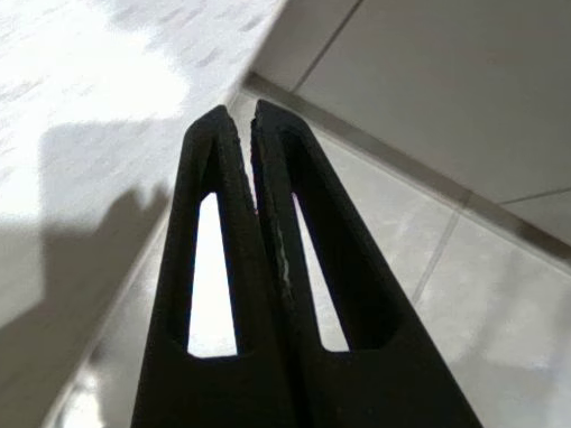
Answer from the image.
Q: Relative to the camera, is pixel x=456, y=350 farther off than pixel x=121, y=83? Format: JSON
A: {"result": true}
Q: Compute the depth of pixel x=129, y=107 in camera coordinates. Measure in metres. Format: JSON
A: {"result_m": 0.227}
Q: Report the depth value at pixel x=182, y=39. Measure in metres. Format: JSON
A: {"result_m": 0.233}
